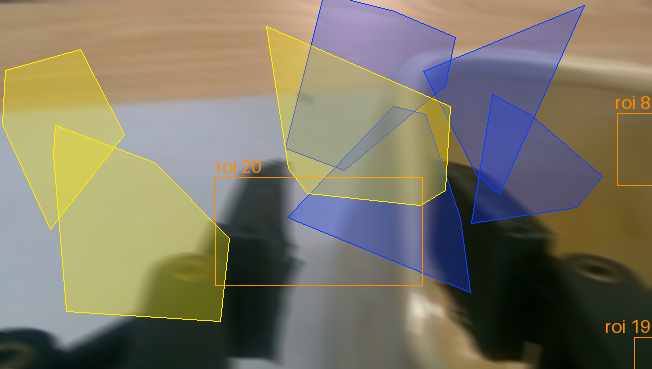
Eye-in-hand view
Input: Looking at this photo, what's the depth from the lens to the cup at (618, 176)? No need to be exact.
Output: The cup at (618, 176) sits 13 cm from the camera.
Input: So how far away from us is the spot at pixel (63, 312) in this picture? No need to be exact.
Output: In camera coordinates, the spot at pixel (63, 312) has a depth of 17 cm.
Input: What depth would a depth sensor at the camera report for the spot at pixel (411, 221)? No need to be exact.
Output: From where the picture was taken, the spot at pixel (411, 221) is about 8 cm away.
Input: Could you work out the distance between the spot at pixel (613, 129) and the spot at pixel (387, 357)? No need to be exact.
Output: Taking depth into account, the spot at pixel (613, 129) and the spot at pixel (387, 357) are 9 cm apart.
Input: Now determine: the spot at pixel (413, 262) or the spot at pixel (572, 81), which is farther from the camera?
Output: In terms of distance to the camera, between the spot at pixel (413, 262) and the spot at pixel (572, 81) the larger belongs to the spot at pixel (572, 81).
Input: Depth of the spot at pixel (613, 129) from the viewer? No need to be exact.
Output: Seen from the camera, the spot at pixel (613, 129) lies at a depth of 12 cm.
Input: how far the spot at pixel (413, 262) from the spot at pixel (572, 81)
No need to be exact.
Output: Measured point to point, the spot at pixel (413, 262) and the spot at pixel (572, 81) are 7 cm apart.
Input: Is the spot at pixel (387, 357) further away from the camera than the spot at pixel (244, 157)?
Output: no
